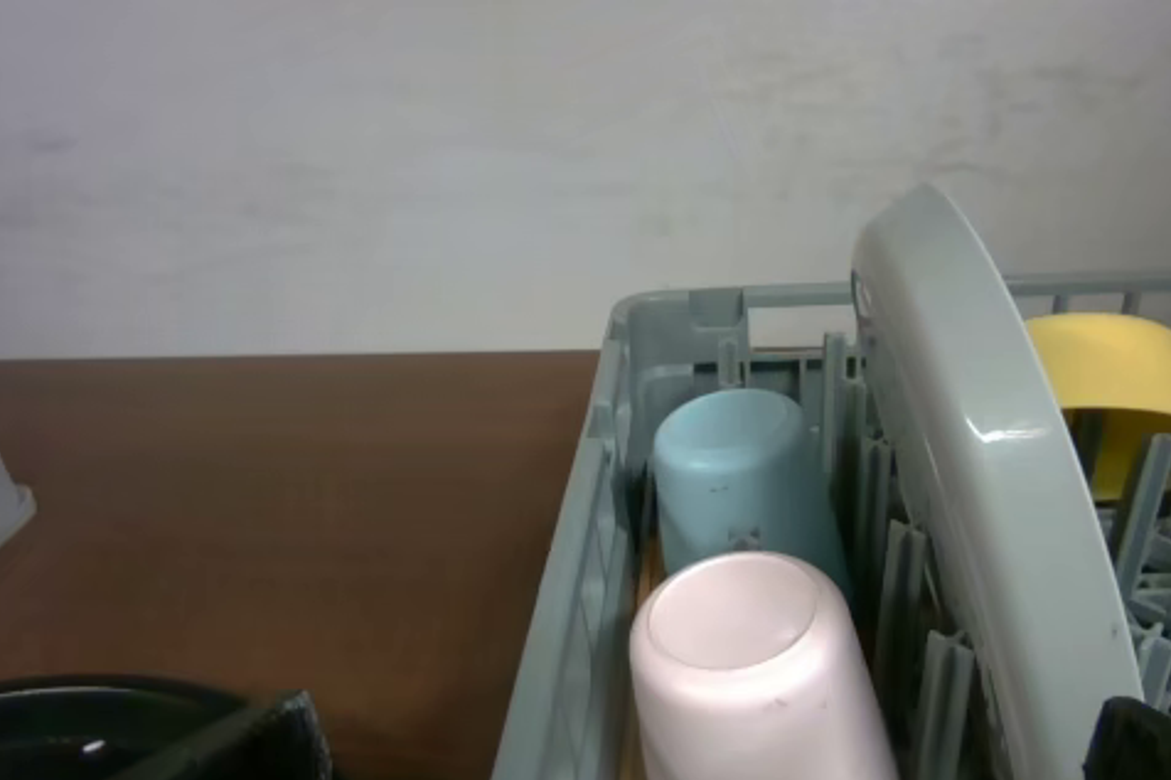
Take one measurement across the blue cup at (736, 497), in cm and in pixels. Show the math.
Physical span ≈ 6.4 cm
Endpoints: (657, 506), (828, 487)
Span in the image = √((828 - 657)² + (506 - 487)²) = 172 px
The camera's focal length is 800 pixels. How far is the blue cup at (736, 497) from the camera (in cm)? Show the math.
Distance from the camera = focal length · physical span / span in the image = 800 · 6.4 / 172 = 29.8 cm
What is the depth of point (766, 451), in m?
0.28
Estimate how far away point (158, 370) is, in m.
0.64
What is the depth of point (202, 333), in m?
0.65
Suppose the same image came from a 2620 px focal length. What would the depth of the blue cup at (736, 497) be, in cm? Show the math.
Distance from the camera = focal length · physical span / span in the image = 2620 · 6.4 / 172 = 97.5 cm
